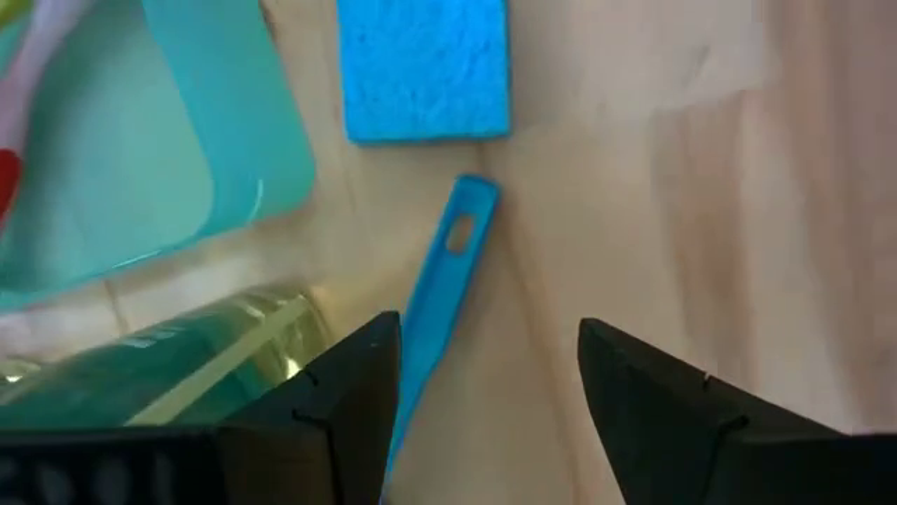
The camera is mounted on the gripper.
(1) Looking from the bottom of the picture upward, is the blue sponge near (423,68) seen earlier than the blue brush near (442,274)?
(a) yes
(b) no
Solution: (b)
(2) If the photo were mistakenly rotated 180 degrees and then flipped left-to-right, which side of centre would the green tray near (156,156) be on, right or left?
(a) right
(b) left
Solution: (b)
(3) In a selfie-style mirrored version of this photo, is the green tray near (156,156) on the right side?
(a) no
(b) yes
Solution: (b)
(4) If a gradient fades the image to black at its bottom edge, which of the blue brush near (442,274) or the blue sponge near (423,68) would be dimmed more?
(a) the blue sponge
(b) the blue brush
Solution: (b)
